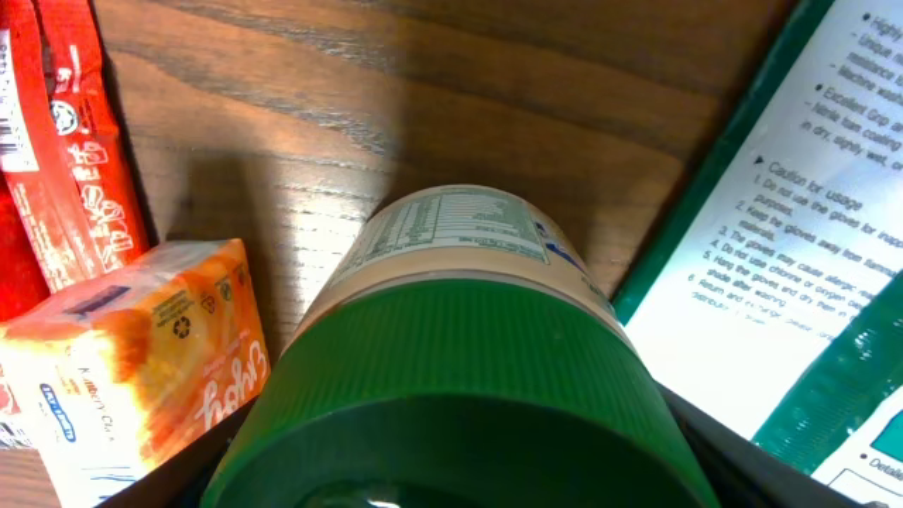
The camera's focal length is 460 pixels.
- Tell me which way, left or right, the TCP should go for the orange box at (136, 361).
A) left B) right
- A
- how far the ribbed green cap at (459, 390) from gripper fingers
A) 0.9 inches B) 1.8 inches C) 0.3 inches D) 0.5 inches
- B
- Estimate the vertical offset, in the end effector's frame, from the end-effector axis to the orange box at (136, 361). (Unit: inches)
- Up by 0.6 inches
